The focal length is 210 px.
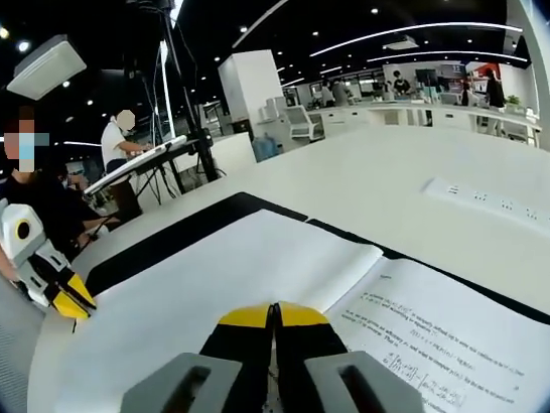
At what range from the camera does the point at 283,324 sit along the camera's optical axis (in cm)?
7.9

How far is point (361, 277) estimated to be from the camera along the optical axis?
12.6 cm

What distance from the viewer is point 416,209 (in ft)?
0.643

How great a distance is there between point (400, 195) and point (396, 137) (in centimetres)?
40.3

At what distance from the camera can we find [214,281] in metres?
0.170

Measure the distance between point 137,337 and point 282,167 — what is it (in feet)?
1.383

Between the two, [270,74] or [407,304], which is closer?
[407,304]

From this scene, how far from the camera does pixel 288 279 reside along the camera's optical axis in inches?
5.81

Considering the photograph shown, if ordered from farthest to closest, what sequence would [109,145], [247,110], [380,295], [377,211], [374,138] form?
1. [247,110]
2. [109,145]
3. [374,138]
4. [377,211]
5. [380,295]

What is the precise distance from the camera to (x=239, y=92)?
4.002m

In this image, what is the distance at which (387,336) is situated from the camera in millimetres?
79

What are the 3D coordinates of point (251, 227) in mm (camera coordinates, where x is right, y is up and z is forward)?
(-28, -24, 251)

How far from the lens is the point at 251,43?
3.711 meters

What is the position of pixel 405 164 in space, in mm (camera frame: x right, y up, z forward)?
(230, 75, 321)

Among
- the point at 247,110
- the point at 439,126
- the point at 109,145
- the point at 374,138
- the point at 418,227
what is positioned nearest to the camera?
the point at 418,227

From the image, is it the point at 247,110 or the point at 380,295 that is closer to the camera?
the point at 380,295

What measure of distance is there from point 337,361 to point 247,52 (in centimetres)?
512.8

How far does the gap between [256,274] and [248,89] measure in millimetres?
4592

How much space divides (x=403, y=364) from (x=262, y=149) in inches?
155.51

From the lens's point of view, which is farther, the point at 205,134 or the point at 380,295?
the point at 205,134

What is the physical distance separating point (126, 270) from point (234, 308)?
19.6 centimetres

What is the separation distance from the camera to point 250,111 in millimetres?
4092

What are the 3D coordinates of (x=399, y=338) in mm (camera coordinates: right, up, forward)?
(61, -64, 75)
